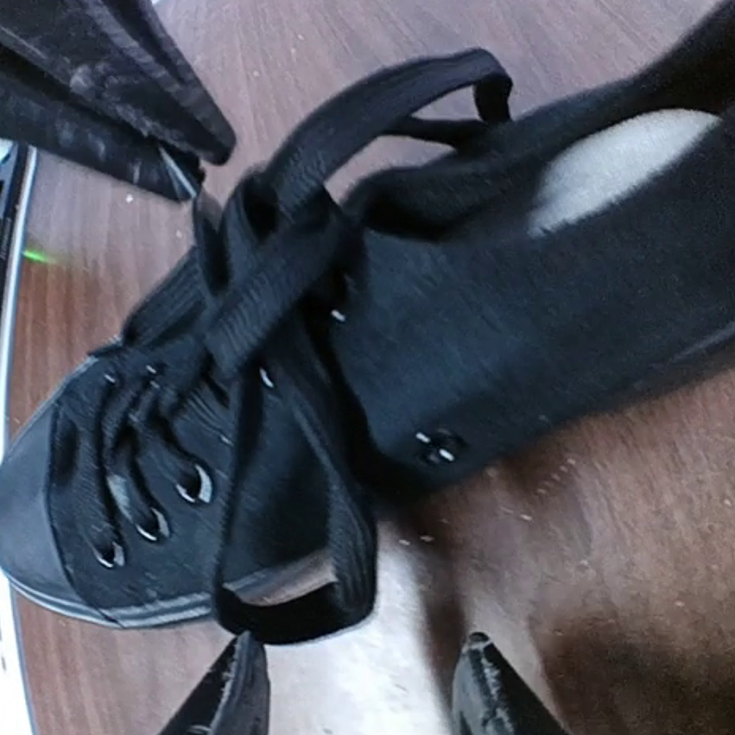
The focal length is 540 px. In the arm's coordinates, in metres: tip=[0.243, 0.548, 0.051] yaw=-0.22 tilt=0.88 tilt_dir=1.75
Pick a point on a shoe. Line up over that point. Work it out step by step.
Shoe: at (336, 358)
Going straight down, the gripper lands at: (417, 640)
Offset right in the picture ≈ 0.009 m, ignoring height (the point only appears left of the landing spot because of the viewpoint)
Offset up in the picture ≈ 0.049 m
Picture right, in the arm's axes = (cos(yaw), sin(yaw)) = (cos(-0.22), sin(-0.22)) = (0.976, -0.218)
Picture up, in the arm's axes = (-sin(yaw), cos(yaw)) = (0.218, 0.976)
Move = offset right × picture right + offset up × picture up = 0.009 × (0.976, -0.218) + 0.049 × (0.218, 0.976) = (0.019, 0.046) m
New position = tip + move = (0.243, 0.548) + (0.019, 0.046) = (0.262, 0.594) m
Distance to move = √(0.019² + 0.046²) = 0.050 m
Already lined up (within 0.02 m)? 0.050 ≥ 0.02, so no
